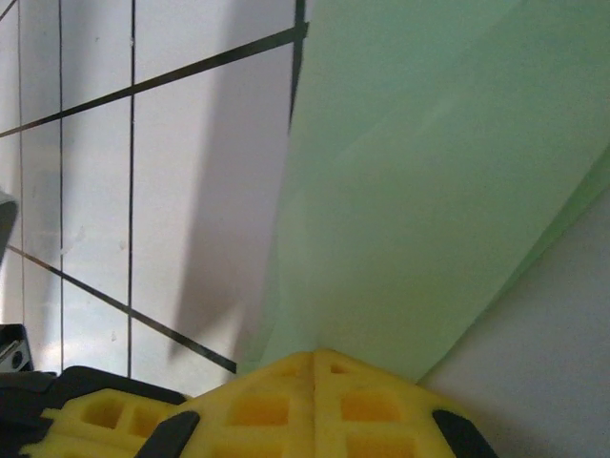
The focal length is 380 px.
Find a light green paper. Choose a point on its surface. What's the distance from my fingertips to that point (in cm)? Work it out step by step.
Where the fingertips would meet: at (313, 372), depth ≈ 9.3 cm
Light green paper: at (450, 135), depth ≈ 7.4 cm
Forward = object depth - fingertip depth = 7.4 - 9.3 = -1.9 cm
Right of the fingertips ≈ 2.7 cm
Down from the fingertips ≈ -5.4 cm
Distance = √(forward² + right² + down²) = √((-1.9)² + 2.7² + (-5.4)²) = 6.3 cm
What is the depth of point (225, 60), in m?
0.12
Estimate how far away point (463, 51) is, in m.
0.07
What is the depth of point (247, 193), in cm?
11.6
